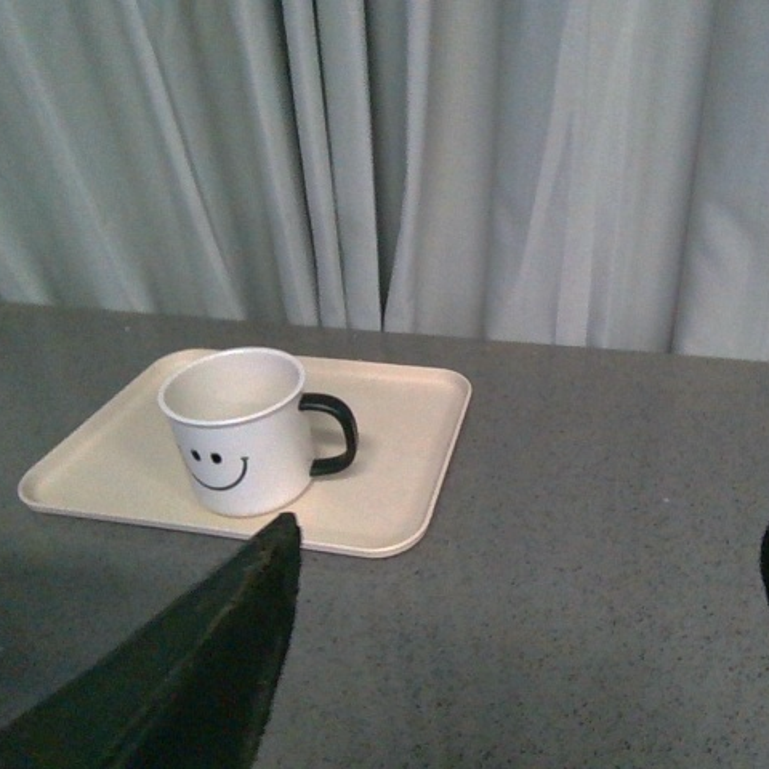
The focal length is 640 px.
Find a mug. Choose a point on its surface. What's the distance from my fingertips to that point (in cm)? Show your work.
Where the fingertips would meet: at (529, 535), depth: about 10.0 cm
Mug: at (234, 404), depth: about 47.8 cm
Forward = object depth - fingertip depth = 47.8 - 10.0 = 37.8 cm
Right of the fingertips: about -19.2 cm
Down from the fingertips: about -1.3 cm
Straight-line distance = sqrt(forward^2 + right^2 + down^2) = sqrt(37.8^2 + (-19.2)^2 + (-1.3)^2) = 42.4 cm
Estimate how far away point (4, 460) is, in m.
0.507
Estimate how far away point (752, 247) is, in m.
0.553
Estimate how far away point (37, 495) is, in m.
0.470
